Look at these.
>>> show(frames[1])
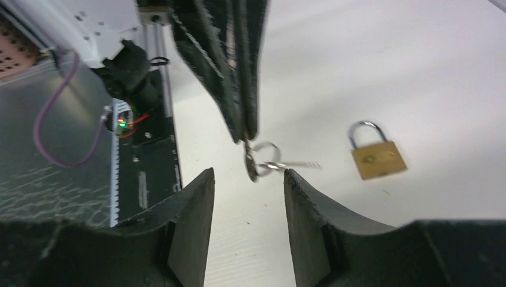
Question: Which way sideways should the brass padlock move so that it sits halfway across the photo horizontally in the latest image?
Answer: left

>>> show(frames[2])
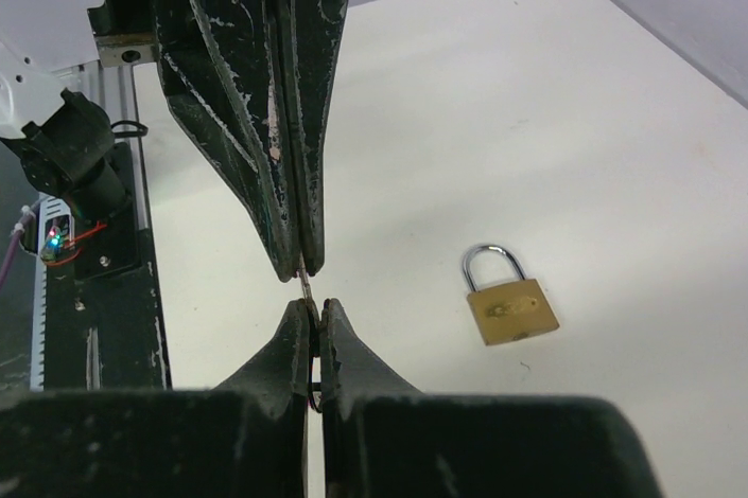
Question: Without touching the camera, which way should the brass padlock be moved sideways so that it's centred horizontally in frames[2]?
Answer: left

